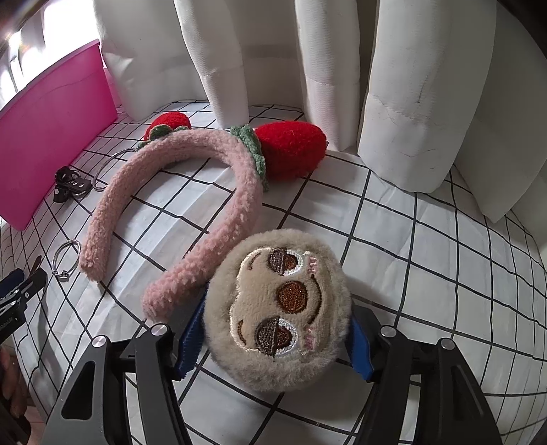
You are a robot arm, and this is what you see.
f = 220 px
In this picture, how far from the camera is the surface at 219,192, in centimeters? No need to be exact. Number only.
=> 17
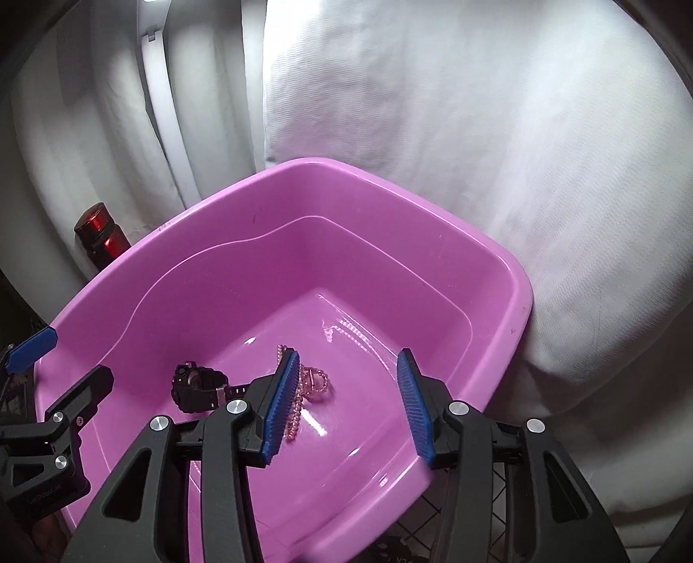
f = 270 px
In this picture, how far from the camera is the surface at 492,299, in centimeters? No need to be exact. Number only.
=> 17
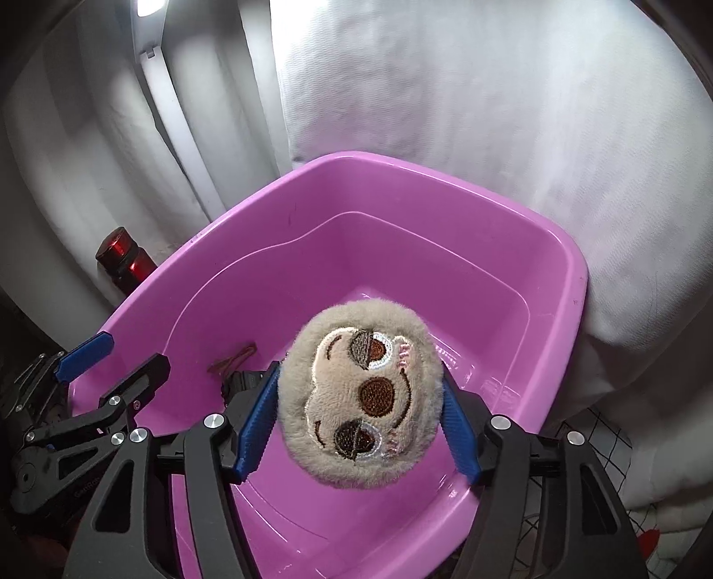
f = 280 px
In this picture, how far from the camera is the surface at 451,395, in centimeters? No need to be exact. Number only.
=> 9
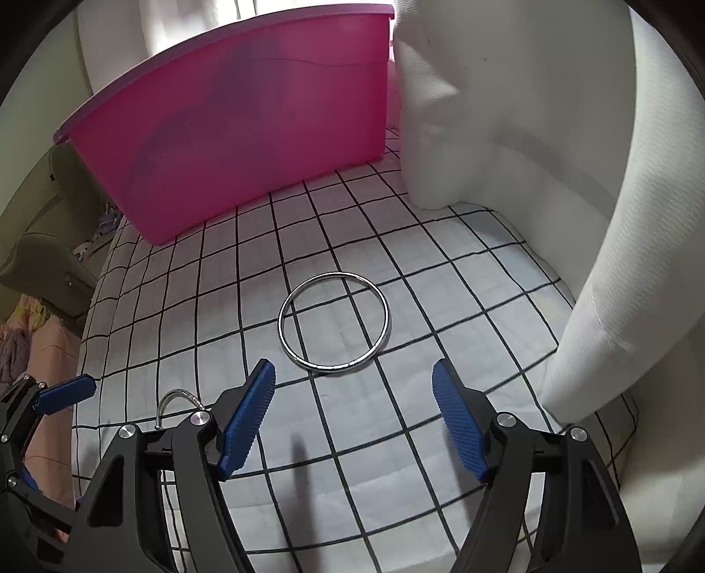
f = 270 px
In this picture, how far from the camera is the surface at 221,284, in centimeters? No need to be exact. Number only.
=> 20
